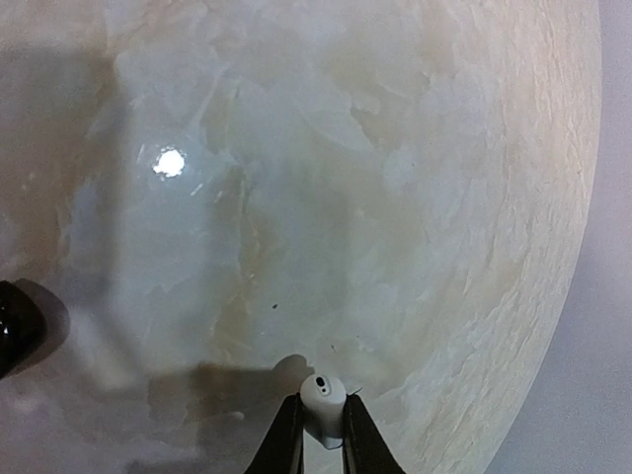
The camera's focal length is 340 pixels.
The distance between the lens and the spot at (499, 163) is 14.6 centimetres.
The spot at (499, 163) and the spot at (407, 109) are 7.3 centimetres apart.
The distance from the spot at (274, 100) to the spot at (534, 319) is 27.1 centimetres.
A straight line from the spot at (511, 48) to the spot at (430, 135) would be 9.4 centimetres long.
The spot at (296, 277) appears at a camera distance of 9.3 centimetres.
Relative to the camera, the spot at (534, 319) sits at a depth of 23.7 centimetres.
